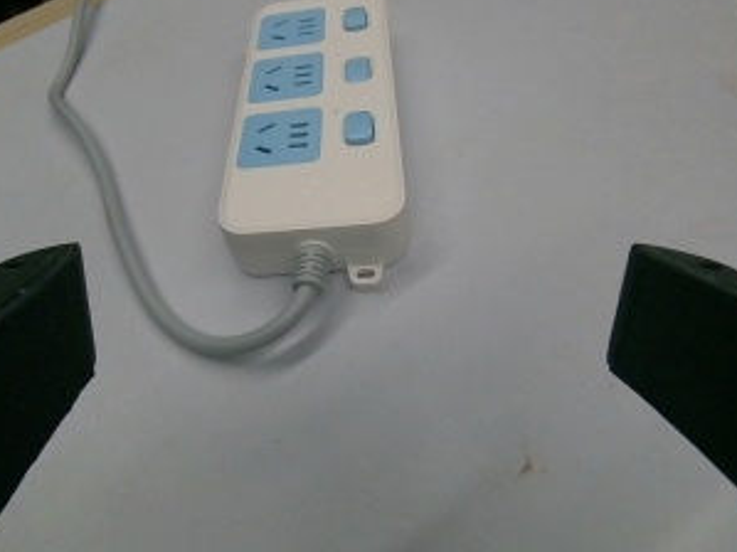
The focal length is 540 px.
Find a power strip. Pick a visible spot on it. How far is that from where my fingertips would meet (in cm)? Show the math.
Where the fingertips would meet: pixel (358, 266), depth ~ 11.2 cm
Power strip: pixel (316, 176), depth ~ 20.4 cm
Forward = object depth - fingertip depth = 20.4 - 11.2 = 9.2 cm
Right of the fingertips ~ -0.8 cm
Down from the fingertips ~ -3.3 cm
Total distance = sqrt(forward**2 + right**2 + down**2) = sqrt(9.2**2 + (-0.8)**2 + (-3.3)**2) = 9.8 cm
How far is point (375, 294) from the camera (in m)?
0.202
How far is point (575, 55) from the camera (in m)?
0.267
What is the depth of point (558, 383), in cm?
17.0
